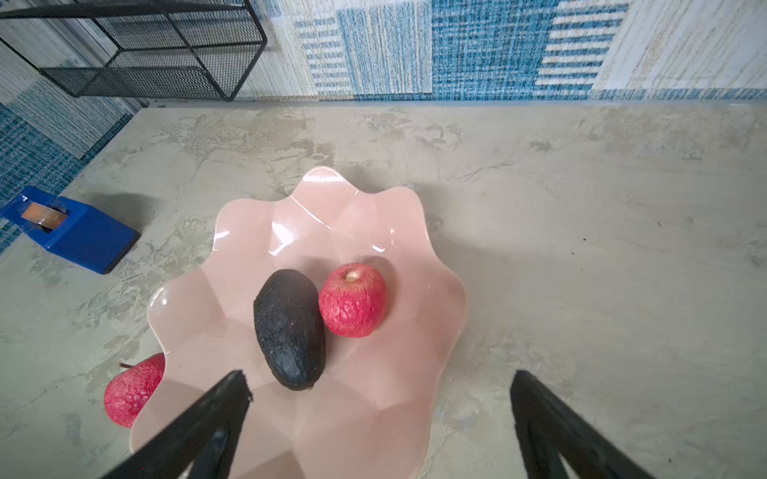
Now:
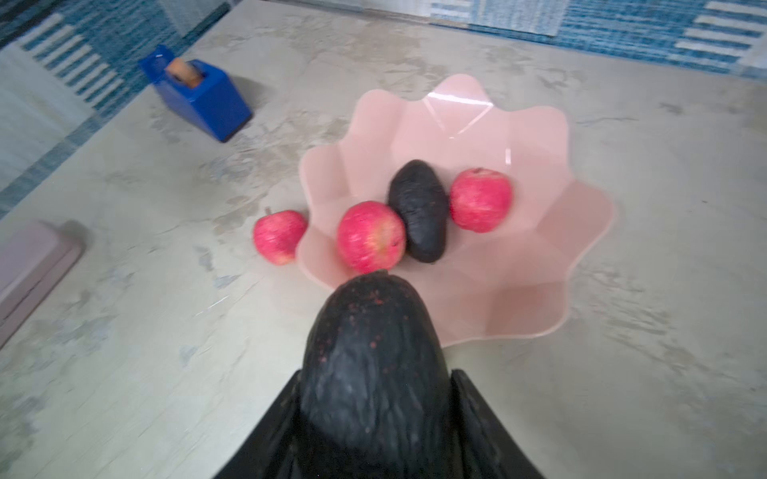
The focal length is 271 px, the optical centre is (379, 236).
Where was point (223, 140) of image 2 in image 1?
[105, 271]
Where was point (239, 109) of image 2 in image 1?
[120, 233]
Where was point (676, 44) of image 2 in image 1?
[536, 82]
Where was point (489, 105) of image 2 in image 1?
[355, 191]
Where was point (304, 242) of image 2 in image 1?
[145, 407]
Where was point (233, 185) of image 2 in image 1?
[112, 323]
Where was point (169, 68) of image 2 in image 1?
[25, 215]
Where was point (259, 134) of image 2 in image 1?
[145, 255]
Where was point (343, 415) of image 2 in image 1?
out of view
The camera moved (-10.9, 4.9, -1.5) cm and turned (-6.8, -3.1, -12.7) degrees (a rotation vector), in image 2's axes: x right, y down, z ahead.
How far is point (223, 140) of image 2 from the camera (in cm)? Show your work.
Match in image 1: (105, 271)
Lens distortion: small
Without the rotation = (105, 271) rotated by (6.8, 3.1, 12.7) degrees = (134, 181)
Parallax in x = 134 − 223 = -89 px
Pixels from centre = 134 − 379 = -245 px
Depth = (focal length × move right − pixels from centre × move ahead) / parallax = (271 × (-10.9) − (-245) × (-1.5)) / (-89) = (-2953.9 − 367.5) / (-89) = -3321.4 / (-89) = 37.3 cm
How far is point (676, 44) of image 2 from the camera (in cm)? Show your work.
Match in image 1: (536, 82)
Lens distortion: small, but non-square pixels can throw off triangulation
Estimated depth ≈ 34.9 cm
